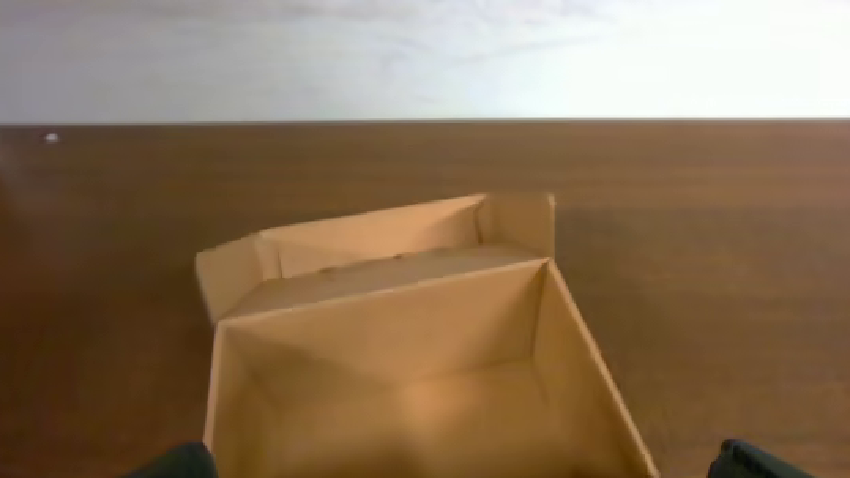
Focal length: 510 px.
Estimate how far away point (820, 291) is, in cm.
40.6
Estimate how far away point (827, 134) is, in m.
0.548
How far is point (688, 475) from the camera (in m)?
0.313
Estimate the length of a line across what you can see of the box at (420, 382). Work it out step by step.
Actual size ≈ 19.5 cm
Edges: (210, 388), (609, 378)
Size in the image = sqrt((609 - 210)^2 + (388 - 378)^2) = 399 px
